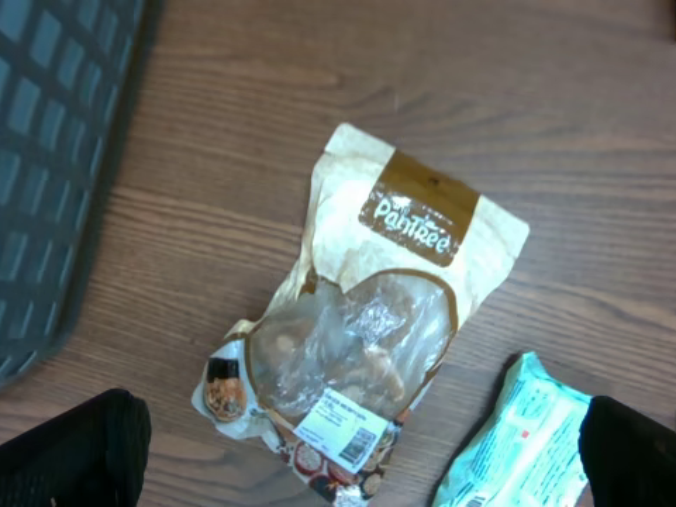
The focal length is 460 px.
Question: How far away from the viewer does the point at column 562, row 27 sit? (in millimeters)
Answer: Roughly 343 millimeters

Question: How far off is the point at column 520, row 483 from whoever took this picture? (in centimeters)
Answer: Roughly 27.9 centimeters

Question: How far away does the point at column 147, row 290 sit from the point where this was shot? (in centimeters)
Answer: Roughly 33.4 centimeters

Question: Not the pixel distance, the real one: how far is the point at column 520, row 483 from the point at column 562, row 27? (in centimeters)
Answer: Roughly 33.1 centimeters

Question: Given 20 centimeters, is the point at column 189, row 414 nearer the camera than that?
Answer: No

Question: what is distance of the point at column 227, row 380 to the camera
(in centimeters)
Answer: Roughly 28.5 centimeters

